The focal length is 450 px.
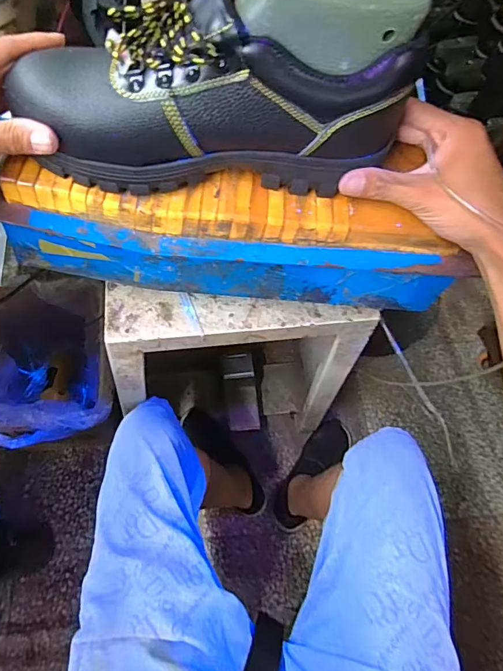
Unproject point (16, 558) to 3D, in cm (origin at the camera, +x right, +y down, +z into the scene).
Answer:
(-49.7, 45.8, 95.8)

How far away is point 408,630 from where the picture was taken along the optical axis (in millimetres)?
508

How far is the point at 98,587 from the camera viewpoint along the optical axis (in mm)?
513

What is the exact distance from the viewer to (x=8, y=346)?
0.958 metres

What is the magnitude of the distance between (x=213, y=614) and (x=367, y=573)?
0.566 feet

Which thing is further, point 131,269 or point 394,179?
point 131,269

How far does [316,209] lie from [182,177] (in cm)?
10.9

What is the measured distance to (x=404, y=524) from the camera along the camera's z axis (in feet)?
1.855

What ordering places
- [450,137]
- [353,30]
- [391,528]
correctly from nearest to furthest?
1. [353,30]
2. [450,137]
3. [391,528]

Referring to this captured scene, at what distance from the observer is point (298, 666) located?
20.06 inches

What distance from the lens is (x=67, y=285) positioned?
2.656 feet

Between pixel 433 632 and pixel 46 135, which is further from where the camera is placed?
pixel 433 632

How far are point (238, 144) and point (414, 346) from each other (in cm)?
100.8

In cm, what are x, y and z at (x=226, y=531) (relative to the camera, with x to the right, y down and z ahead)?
(-6.1, 40.5, 102.2)

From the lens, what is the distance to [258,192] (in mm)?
353

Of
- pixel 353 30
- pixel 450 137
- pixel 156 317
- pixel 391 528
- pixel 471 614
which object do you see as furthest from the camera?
pixel 471 614

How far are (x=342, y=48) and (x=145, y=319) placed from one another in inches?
12.42

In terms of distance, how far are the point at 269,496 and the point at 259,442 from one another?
11.3 cm

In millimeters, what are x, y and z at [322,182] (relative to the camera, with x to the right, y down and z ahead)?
(54, -122, 345)

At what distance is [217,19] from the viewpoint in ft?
0.778

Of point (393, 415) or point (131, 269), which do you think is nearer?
point (131, 269)

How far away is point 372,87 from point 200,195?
0.145m

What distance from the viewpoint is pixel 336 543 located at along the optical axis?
1.906ft
